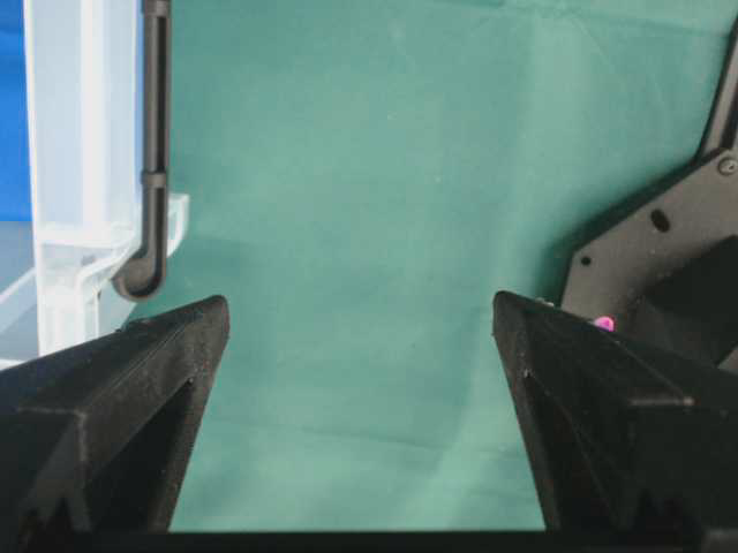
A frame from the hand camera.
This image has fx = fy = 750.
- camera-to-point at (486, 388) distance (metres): 0.417
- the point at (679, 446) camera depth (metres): 0.082
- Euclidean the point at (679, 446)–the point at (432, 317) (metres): 0.321
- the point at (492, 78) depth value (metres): 0.360
